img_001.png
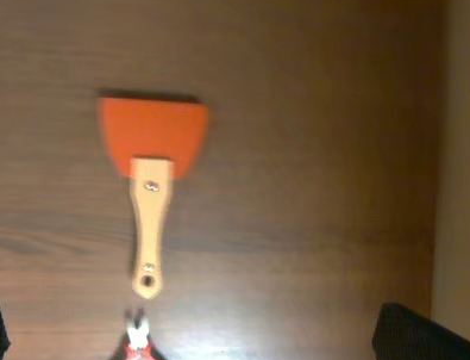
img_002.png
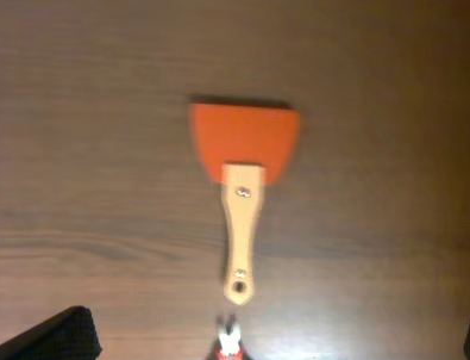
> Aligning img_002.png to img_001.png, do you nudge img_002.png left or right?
Left
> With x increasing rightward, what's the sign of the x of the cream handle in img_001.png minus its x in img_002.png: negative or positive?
Negative
